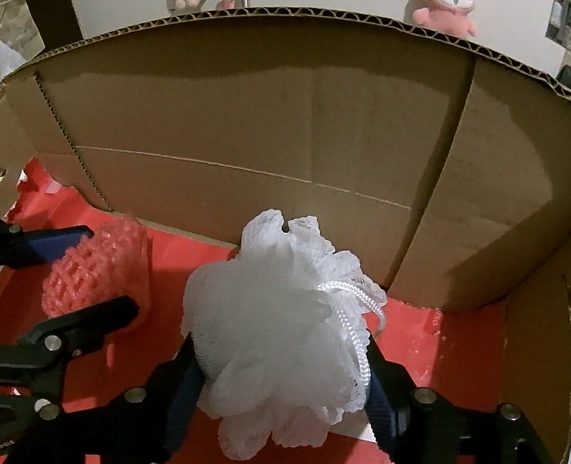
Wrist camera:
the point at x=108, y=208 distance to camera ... 0.212 m
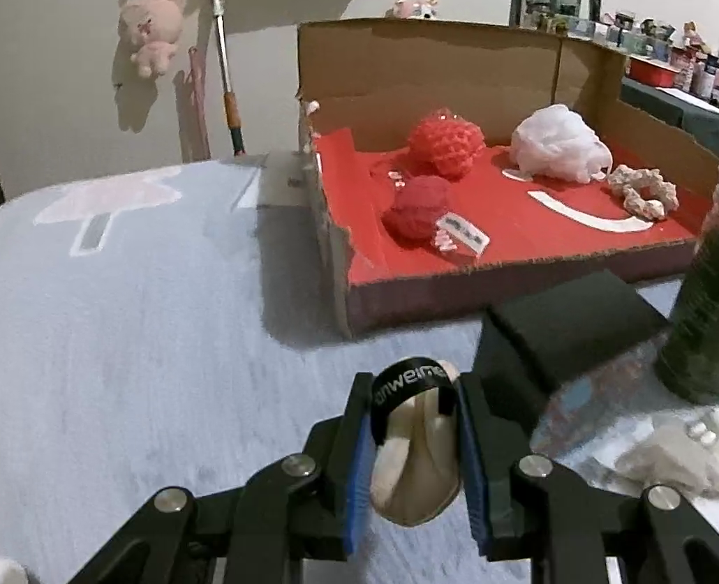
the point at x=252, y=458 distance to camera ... 0.165 m
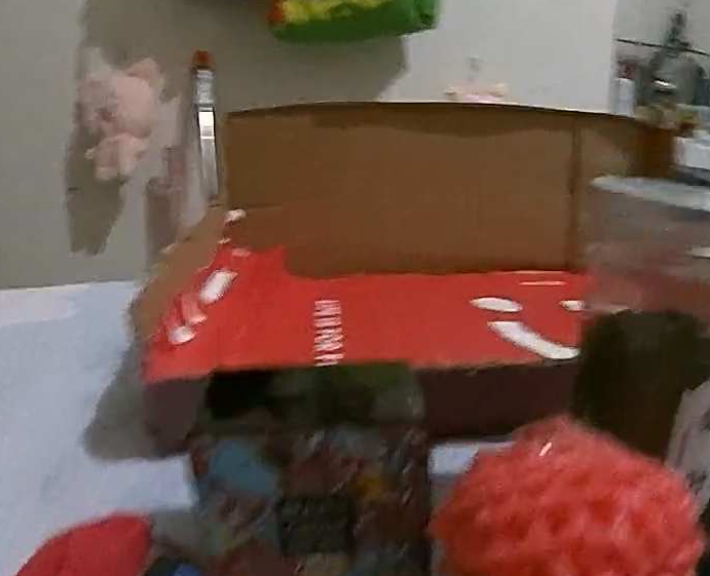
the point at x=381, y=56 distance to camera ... 1.292 m
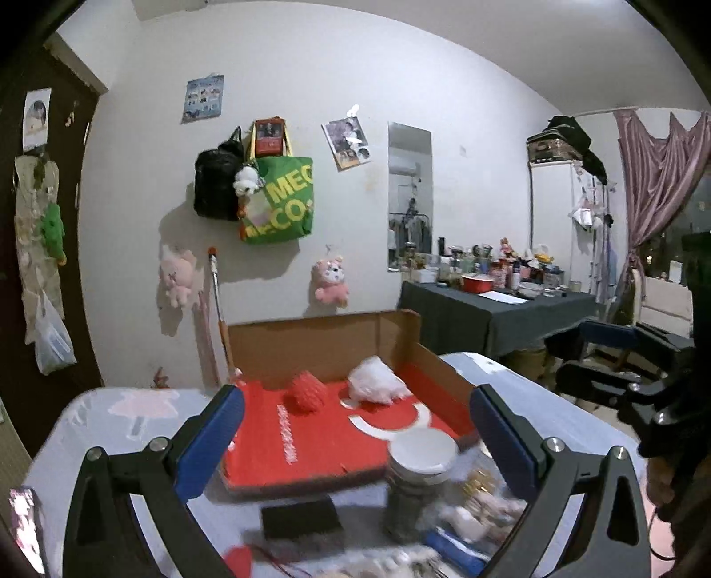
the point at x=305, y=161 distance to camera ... 1.049 m
